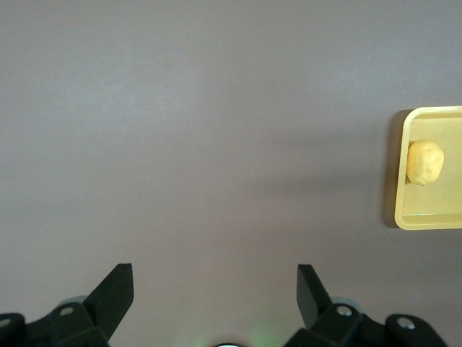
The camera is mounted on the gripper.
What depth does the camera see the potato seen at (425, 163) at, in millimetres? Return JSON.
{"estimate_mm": 562}
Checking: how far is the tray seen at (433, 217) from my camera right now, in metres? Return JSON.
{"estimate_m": 0.62}
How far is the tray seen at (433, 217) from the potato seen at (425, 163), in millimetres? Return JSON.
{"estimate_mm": 147}
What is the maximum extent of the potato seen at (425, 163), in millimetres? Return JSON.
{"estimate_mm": 94}
